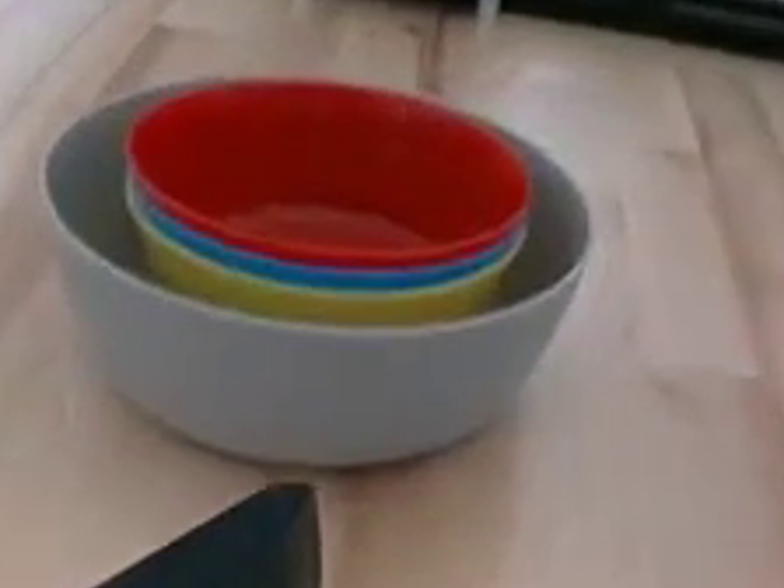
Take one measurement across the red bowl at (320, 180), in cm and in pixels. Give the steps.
Real span ~ 11.3 cm
Edges: (129, 160), (530, 188)
Span in pixels = sqrt((530 - 129)**2 + (188 - 160)**2) = 402 px
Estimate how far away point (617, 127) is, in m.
0.553
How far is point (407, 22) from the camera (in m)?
0.620
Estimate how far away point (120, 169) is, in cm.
32.6
